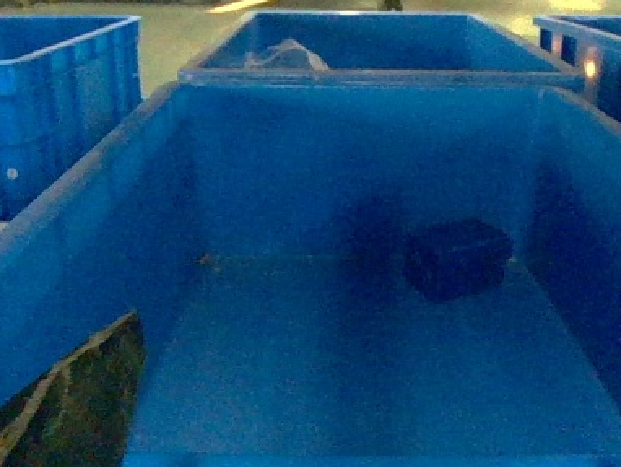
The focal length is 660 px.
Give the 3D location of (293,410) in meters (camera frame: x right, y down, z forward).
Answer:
(-0.010, 0.111, 0.417)

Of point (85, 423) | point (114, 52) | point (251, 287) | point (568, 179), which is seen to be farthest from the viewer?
point (114, 52)

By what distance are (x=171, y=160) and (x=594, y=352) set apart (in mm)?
324

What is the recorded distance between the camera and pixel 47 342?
0.28 m

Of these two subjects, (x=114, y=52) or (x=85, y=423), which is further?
(x=114, y=52)

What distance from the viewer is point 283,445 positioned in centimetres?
39.2

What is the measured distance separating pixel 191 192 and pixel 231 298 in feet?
0.30

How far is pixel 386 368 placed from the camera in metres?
0.45

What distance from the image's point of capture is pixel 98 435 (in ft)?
0.30

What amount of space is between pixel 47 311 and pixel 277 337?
22.4 centimetres

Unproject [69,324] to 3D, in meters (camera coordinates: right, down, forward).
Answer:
(-0.106, 0.040, 0.300)

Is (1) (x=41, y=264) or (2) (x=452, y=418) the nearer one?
(1) (x=41, y=264)

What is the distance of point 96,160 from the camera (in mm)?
350

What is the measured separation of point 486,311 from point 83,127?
1.701ft

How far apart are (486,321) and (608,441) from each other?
5.26 inches

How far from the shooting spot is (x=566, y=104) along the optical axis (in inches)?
18.57

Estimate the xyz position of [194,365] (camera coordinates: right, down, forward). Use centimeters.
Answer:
(-7.8, 9.0, 45.7)

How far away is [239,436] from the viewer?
397 mm

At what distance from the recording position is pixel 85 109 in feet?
2.56

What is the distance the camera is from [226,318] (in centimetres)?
50.5

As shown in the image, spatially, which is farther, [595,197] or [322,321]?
[322,321]

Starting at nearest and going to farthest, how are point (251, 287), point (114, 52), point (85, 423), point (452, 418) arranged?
point (85, 423) < point (452, 418) < point (251, 287) < point (114, 52)

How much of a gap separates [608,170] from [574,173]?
0.05 m
